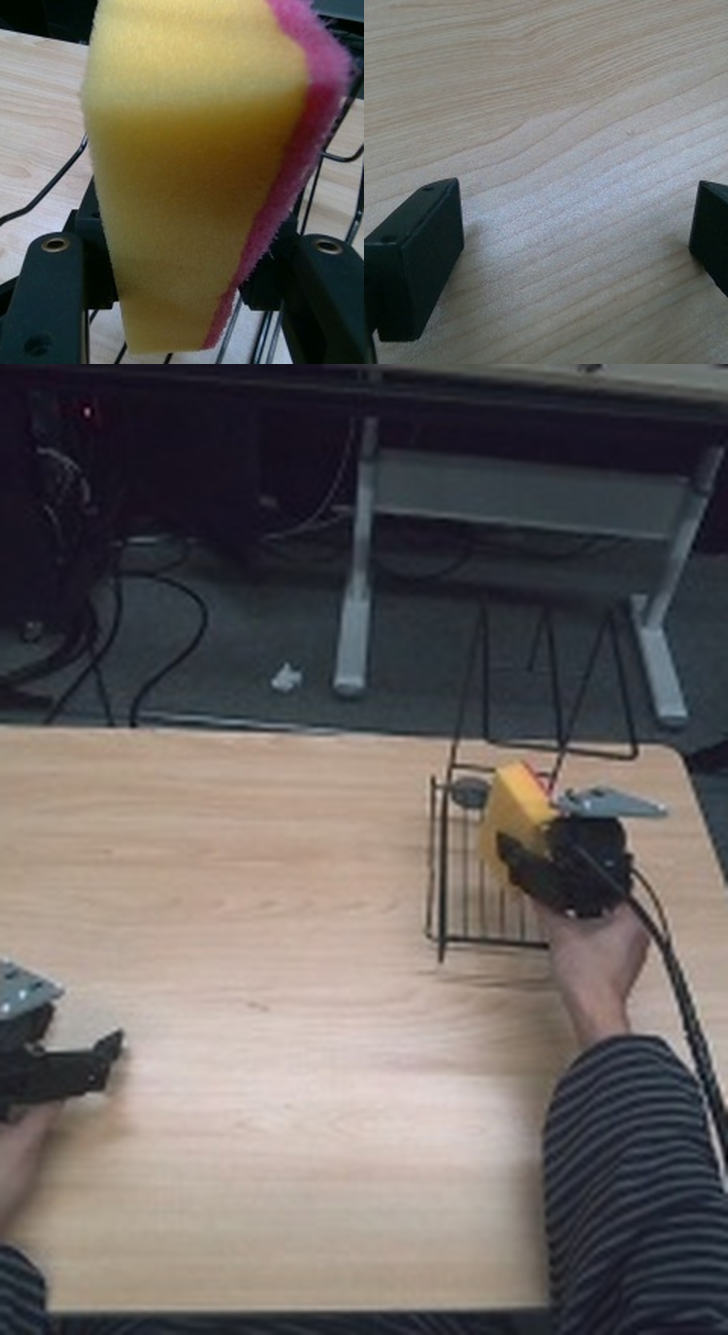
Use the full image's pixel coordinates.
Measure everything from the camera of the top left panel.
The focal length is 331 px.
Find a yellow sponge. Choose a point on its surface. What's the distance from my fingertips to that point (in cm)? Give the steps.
Where the fingertips would meet: pixel (171, 201), depth ≈ 11.2 cm
Yellow sponge: pixel (196, 159), depth ≈ 4.0 cm
Forward = object depth - fingertip depth = 4.0 - 11.2 = -7.2 cm
Right of the fingertips ≈ -0.3 cm
Down from the fingertips ≈ -0.9 cm
Distance = √(forward² + right² + down²) = √((-7.2)² + (-0.3)² + (-0.9)²) = 7.3 cm
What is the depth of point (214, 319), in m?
0.077
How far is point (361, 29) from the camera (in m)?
1.472
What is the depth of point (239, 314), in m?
0.171
